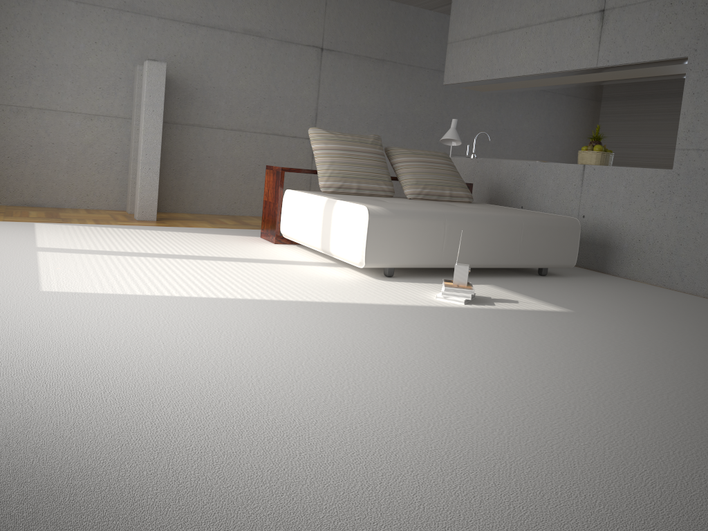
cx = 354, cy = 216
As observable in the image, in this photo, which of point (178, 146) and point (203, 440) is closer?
point (203, 440)

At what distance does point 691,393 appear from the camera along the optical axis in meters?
2.52

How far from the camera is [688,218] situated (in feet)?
16.7

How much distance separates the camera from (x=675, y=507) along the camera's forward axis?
1.59 meters

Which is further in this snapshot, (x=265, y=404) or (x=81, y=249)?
(x=81, y=249)

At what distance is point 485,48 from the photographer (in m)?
7.44

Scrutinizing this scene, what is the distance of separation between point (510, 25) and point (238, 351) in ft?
19.0

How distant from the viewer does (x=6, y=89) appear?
658 cm

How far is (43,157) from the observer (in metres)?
6.83

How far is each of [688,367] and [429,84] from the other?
6.79 meters

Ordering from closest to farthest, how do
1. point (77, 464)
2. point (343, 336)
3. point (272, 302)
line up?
point (77, 464), point (343, 336), point (272, 302)

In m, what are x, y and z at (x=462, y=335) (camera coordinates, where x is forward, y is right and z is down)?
(3.08, 0.55, 0.60)

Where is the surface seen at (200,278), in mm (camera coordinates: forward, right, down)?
(3864, -973, 390)

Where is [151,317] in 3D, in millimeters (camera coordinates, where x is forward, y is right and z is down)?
(2881, -953, 477)

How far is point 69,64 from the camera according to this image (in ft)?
22.4

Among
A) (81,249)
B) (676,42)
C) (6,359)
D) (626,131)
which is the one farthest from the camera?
(626,131)

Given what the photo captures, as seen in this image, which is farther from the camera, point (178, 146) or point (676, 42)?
point (178, 146)

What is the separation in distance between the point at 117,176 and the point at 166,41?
1708 millimetres

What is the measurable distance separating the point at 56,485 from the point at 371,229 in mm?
3028

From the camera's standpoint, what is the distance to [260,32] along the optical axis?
781cm

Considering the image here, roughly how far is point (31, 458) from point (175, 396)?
1.69ft

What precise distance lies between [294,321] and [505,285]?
2151mm

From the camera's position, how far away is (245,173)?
7943 mm
